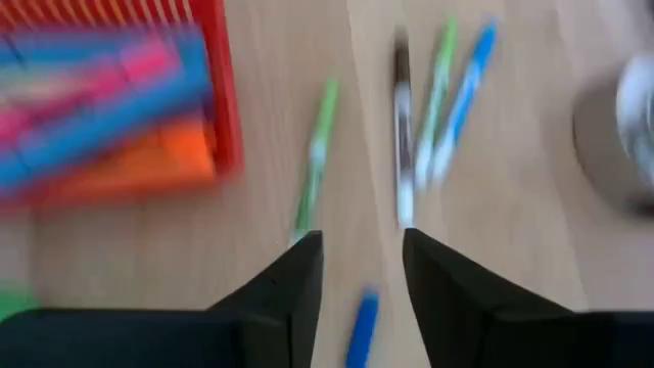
Q1. On the horizontal interval spanning the centers of the blue marker at (446, 147) and the green-and-white marker at (319, 151), which end, right or left, is the green-and-white marker at (319, 151) at? Format: JSON
A1. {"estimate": "left"}

Q2. Wedging a spacer between the green-and-white marker at (319, 151) and the blue marker at (446, 147), should it be placed just left or right of the blue marker at (446, 147) in the image? Format: JSON
A2. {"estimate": "left"}

